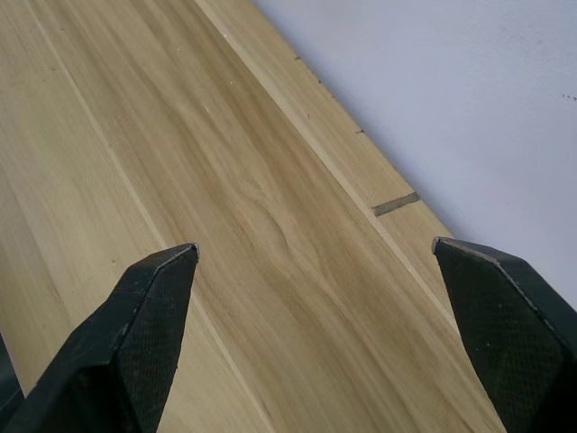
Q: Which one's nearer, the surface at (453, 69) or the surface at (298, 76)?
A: The surface at (453, 69)
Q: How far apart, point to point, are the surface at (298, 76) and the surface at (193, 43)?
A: 11.4 centimeters
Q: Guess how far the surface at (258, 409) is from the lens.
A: 22.3 centimeters
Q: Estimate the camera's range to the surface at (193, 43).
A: 35.9 centimeters
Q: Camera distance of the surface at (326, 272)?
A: 27.4 centimeters
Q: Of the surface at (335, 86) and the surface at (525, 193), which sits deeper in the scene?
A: The surface at (335, 86)
